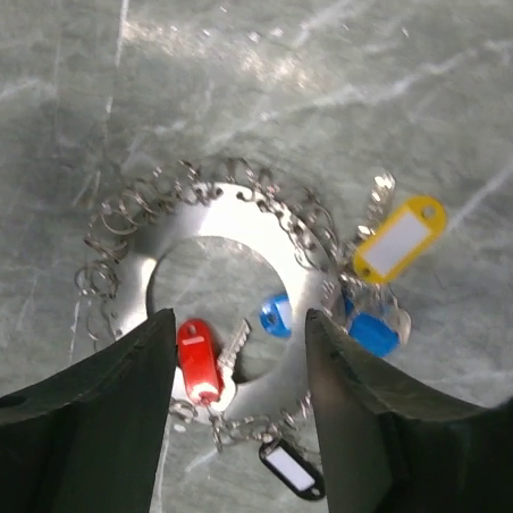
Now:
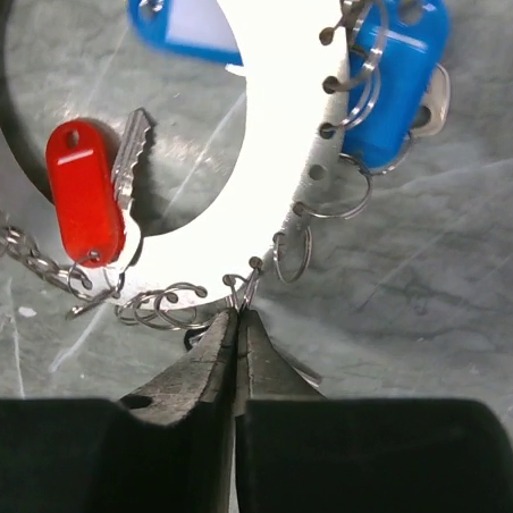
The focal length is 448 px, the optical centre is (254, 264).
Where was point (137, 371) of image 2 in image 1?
[250, 477]
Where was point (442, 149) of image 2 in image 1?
[465, 361]
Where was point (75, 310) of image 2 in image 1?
[212, 432]
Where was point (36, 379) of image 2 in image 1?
[174, 476]
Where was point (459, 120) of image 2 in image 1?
[475, 347]
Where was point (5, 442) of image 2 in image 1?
on the gripper
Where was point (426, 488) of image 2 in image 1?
on the gripper
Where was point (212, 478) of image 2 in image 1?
on the gripper
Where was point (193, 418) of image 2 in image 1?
on the gripper
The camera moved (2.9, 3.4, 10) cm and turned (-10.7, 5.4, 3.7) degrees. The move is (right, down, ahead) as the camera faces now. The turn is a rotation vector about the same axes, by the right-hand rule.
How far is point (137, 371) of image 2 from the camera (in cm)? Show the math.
Match in image 1: (250, 477)
Lens distortion: small
Without the rotation = (250, 477) rotated by (10.7, -5.4, -3.7) degrees = (220, 384)
Parallax in x = 220 - 137 = 83 px
Pixels from centre = 220 - 254 = -34 px
Depth = (focal length × move right - pixels from centre × move ahead) / parallax = (448 × 2.9 - (-34) × 10) / 83 = (1299.2 - (-340)) / 83 = 1639.2 / 83 = 19.7 cm
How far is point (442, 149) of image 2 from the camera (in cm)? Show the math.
Match in image 1: (465, 361)
Lens distortion: small
Without the rotation = (465, 361) rotated by (10.7, -5.4, -3.7) degrees = (415, 262)
Parallax in y = 262 - 149 = 113 px
Pixels from centre = 262 - 264 = -2 px
Depth = (focal length × move down - pixels from centre × move ahead) / parallax = (448 × 3.4 - (-2) × 10) / 113 = (1523.2 - (-20)) / 113 = 1543.2 / 113 = 13.7 cm
